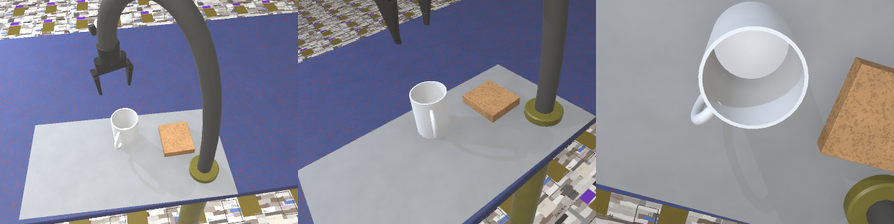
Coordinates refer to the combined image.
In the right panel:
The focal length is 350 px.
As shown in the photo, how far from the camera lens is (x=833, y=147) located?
391 millimetres

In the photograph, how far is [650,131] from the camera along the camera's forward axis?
1.348 feet

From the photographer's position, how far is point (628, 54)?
368mm

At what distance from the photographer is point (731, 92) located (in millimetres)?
330

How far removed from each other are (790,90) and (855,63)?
0.345ft

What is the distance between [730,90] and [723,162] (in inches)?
5.07

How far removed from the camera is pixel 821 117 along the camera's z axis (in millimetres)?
402

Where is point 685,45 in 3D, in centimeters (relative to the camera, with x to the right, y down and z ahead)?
(-6.3, -7.0, 36.3)

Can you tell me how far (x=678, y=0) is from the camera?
343 millimetres

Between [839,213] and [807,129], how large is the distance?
139 millimetres

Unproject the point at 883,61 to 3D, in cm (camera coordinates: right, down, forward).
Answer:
(14.9, -5.5, 37.1)

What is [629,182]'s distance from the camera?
1.456 feet

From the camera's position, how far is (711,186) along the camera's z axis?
0.447 meters

